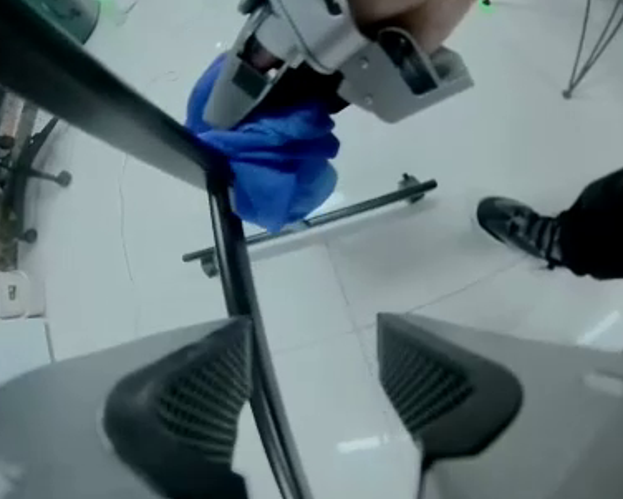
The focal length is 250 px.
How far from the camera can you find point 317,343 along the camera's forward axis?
0.529 metres

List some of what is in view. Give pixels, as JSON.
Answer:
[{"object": "thin black bar", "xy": [242, 282]}]

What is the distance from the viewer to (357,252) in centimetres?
52.7

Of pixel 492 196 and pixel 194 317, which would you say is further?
pixel 194 317

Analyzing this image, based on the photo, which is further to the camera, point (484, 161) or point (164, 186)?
point (164, 186)

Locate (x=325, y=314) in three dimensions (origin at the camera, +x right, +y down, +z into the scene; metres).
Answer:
(0.030, 0.137, 0.530)

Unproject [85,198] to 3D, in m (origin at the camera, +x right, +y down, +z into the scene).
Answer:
(-0.800, -0.146, 0.685)

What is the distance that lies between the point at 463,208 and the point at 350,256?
271mm

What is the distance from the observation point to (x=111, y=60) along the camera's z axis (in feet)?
2.499

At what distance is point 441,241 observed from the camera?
0.499m

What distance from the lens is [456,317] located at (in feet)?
1.589

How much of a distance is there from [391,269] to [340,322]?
15.3 centimetres

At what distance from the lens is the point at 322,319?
530mm

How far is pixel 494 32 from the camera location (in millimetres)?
497

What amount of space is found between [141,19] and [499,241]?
1.732 metres

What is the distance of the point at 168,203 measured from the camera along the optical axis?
2.037 feet

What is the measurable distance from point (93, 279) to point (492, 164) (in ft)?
3.807
